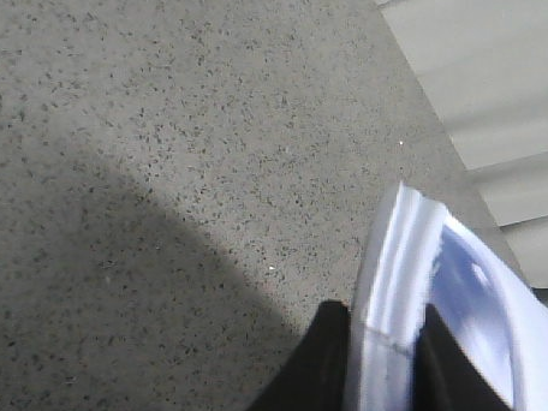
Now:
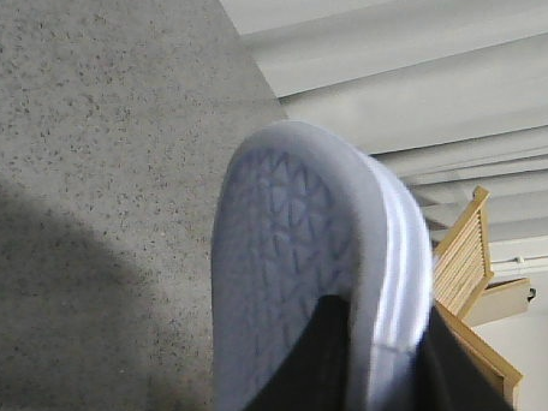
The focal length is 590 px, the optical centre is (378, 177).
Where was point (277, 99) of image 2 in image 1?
[498, 227]
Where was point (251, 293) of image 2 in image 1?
out of view
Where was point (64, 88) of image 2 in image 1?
[339, 232]
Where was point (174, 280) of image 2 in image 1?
out of view
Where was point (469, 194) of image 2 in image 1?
out of view
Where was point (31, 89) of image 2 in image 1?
[318, 235]
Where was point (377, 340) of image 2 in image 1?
moved
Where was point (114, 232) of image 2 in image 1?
hidden
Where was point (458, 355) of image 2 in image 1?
on the gripper
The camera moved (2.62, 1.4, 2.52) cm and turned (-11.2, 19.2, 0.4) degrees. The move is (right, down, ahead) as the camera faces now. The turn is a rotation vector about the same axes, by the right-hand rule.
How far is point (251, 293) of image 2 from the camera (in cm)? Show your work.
In image 1: out of view, so can't triangulate
Estimated depth: about 15.3 cm
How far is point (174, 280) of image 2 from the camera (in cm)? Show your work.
In image 1: out of view, so can't triangulate
Estimated depth: about 46.9 cm
